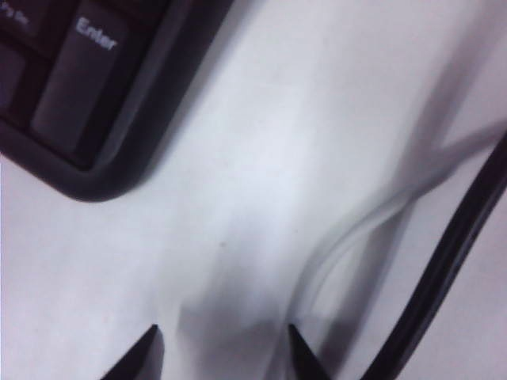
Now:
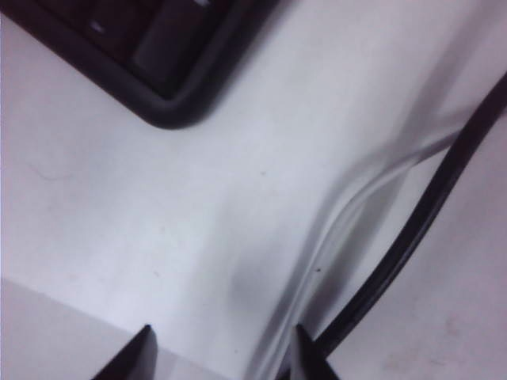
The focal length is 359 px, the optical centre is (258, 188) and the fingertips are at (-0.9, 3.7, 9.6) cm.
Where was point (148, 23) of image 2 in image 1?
[45, 77]
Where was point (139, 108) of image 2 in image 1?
[57, 182]
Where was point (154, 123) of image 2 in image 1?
[76, 197]
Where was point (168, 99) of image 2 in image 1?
[85, 169]
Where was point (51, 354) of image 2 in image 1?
out of view
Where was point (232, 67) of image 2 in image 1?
[165, 121]
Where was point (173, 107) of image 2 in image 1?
[93, 177]
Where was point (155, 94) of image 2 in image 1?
[68, 164]
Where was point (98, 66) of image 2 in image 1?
out of view
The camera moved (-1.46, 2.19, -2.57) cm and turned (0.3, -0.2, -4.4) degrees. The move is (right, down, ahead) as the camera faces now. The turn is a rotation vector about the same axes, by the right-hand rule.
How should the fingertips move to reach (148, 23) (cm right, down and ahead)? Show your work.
In image 1: (45, 77)
Lens distortion: small
With the camera's turn undone = (45, 77) rotated by (-0.3, 0.2, 4.4) degrees = (56, 63)
Parallax in x = 56 - 148 = -92 px
Pixels from centre = 56 - 258 = -202 px
Depth = (focal length * move right - pixels from centre * move ahead) / parallax = (359 * (-1.46) - (-202) * (-2.57)) / (-92) = (-524.14 - 519.14) / (-92) = -1043.28 / (-92) = 11.3 cm
Right of the camera = (x - centre x) * depth / focal length = (148 - 258) * 11.3 / 359 = -3.5 cm
Down from the camera = (y - centre y) * depth / focal length = (23 - 188) * 11.3 / 359 = -5.2 cm
From the fingertips = (right, down, depth) - fingertips = (-3.5, -5.2, 11.3) - (-0.9, 3.7, 9.6) = (-2.6, -8.9, 1.7) cm
Would closing now pinch that exact spot? no
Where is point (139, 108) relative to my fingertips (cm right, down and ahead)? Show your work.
In image 1: (57, 182)
Lens distortion: small
With the camera's turn undone = (57, 182) rotated by (-0.3, 0.2, 4.4) degrees = (60, 169)
Parallax in x = 60 - 139 = -79 px
Pixels from centre = 60 - 258 = -198 px
Depth = (focal length * move right - pixels from centre * move ahead) / parallax = (359 * (-1.46) - (-198) * (-2.57)) / (-79) = (-524.14 - 508.86) / (-79) = -1033 / (-79) = 13.1 cm
Right of the camera = (x - centre x) * depth / focal length = (139 - 258) * 13.1 / 359 = -4.3 cm
Down from the camera = (y - centre y) * depth / focal length = (108 - 188) * 13.1 / 359 = -2.9 cm
From the fingertips = (right, down, depth) - fingertips = (-4.3, -2.9, 13.1) - (-0.9, 3.7, 9.6) = (-3.4, -6.6, 3.5) cm
Would closing now pinch that exact spot? no
